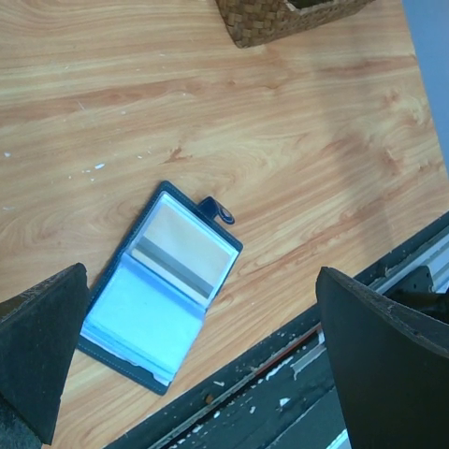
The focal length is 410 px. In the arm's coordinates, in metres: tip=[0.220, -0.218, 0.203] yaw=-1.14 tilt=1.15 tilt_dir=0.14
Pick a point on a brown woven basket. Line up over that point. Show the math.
Brown woven basket: pixel (263, 21)
Going straight down, the gripper lands at: (65, 285)
Offset right in the image ≈ 0.155 m
Offset up in the image ≈ 0.259 m
Image right, in the arm's axes = (cos(yaw), sin(yaw)) = (cos(-1.14), sin(-1.14)) = (0.418, -0.909)
Image up, in the arm's axes = (-sin(yaw), cos(yaw)) = (0.909, 0.418)
Move = offset right × image right + offset up × image up = 0.155 × (0.418, -0.909) + 0.259 × (0.909, 0.418) = (0.300, -0.033) m
Goal = tip + move = (0.220, -0.218) + (0.300, -0.033) = (0.520, -0.251) m
Distance to move = √(0.300² + (-0.033)²) = 0.302 m
Already lined up (within 0.02 m)? 0.302 ≥ 0.02, so no
